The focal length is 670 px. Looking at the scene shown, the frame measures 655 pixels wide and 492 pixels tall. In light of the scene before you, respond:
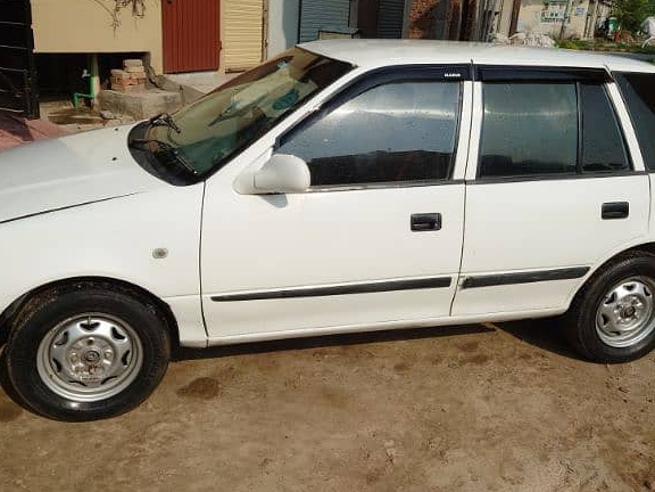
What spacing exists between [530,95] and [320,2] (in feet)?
35.1

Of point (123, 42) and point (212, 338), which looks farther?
point (123, 42)

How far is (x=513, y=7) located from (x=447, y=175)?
26.3 metres

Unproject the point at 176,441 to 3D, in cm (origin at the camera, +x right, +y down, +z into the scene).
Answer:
(-67, 86, 300)

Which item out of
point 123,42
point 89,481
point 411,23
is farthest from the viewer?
point 411,23

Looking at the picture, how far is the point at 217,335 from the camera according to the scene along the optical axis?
125 inches

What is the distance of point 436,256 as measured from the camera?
3.30 m

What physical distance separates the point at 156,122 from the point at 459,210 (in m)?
1.82

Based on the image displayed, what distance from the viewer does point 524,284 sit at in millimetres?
3553

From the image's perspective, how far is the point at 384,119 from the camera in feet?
10.5

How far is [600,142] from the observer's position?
3.54m

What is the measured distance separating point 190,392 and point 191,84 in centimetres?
683

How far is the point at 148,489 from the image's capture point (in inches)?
107

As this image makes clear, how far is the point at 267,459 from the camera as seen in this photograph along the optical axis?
116 inches

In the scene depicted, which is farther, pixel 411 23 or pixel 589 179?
pixel 411 23

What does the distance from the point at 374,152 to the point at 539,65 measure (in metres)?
1.05

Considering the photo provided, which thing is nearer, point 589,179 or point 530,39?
point 589,179

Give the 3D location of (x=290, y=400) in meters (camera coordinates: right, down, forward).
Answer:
(-0.18, 0.76, 3.36)

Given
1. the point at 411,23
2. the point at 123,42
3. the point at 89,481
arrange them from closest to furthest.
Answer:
1. the point at 89,481
2. the point at 123,42
3. the point at 411,23

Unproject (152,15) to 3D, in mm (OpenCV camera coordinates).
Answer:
(-2360, -3113, 8889)

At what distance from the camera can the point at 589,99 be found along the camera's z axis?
11.6 feet

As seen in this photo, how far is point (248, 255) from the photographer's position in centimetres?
302

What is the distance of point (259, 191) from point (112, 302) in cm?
79
